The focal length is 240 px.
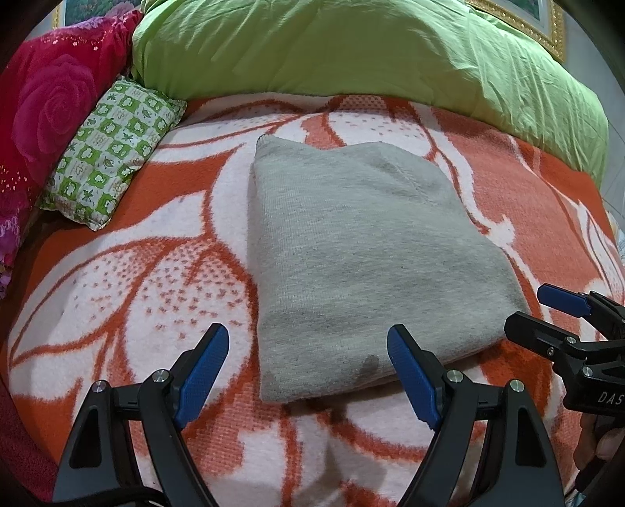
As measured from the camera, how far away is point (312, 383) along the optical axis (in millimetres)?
127

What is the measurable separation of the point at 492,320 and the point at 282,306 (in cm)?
16.3

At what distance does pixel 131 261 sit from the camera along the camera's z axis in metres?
0.242

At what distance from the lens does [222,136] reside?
0.372 meters

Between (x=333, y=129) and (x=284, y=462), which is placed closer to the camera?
(x=284, y=462)

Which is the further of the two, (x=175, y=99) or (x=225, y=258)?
(x=175, y=99)

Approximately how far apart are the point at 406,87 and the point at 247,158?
0.336 meters

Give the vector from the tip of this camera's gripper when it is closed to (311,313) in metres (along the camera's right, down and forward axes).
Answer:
(0.002, -0.004, 0.016)

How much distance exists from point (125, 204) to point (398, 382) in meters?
0.447

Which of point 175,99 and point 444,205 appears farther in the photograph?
point 175,99

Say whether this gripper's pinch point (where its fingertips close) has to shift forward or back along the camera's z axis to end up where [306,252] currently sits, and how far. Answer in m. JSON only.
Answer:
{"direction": "forward", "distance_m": 0.039}

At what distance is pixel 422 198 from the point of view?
231 mm

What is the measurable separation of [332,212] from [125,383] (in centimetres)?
23.9

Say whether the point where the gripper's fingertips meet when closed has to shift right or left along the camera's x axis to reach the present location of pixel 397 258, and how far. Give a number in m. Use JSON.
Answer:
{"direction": "right", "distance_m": 0.066}

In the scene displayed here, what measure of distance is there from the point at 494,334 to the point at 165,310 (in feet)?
0.952

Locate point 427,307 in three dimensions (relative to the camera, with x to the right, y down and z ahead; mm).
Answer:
(85, 32, 156)

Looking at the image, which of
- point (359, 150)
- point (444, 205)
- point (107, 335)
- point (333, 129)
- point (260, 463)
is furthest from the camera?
point (333, 129)

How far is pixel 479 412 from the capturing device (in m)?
0.056

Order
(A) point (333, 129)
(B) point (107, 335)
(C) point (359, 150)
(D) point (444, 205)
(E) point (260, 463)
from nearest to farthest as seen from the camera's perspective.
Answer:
(E) point (260, 463) < (B) point (107, 335) < (D) point (444, 205) < (C) point (359, 150) < (A) point (333, 129)

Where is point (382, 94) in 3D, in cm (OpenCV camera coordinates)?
(14.6, -33.0, 37.3)

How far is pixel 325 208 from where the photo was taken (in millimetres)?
194

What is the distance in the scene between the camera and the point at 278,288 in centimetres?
15.9

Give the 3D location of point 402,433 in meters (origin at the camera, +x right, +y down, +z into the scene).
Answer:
(0.069, 0.124, 0.134)

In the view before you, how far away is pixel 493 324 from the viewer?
0.473ft

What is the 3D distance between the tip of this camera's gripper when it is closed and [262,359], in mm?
39

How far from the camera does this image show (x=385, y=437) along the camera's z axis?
13.3cm

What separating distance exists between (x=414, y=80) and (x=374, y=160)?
0.872 ft
